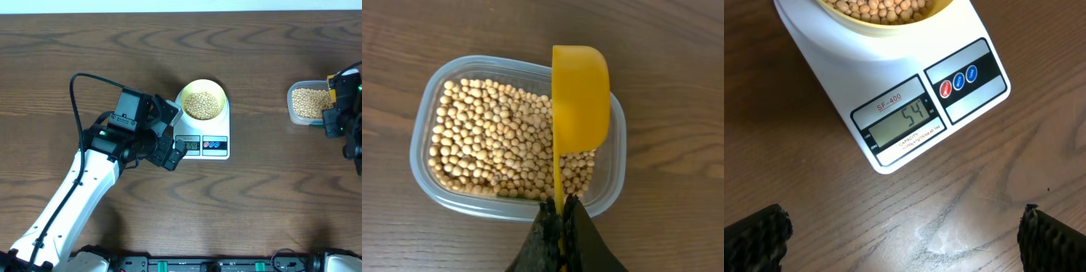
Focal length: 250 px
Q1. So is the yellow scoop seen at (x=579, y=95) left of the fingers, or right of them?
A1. right

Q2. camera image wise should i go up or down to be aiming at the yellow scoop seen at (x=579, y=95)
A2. up

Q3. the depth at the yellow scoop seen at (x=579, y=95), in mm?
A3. 114

